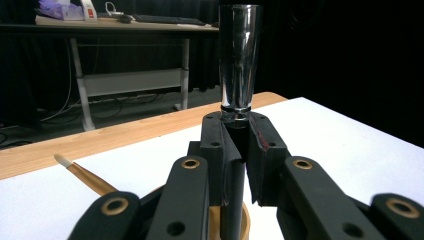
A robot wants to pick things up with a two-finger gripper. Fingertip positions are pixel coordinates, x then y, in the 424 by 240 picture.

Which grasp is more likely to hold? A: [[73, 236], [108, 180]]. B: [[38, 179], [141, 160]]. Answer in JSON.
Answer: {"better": "A", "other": "misses"}

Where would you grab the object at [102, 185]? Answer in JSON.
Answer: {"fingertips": [[21, 217], [146, 192]]}

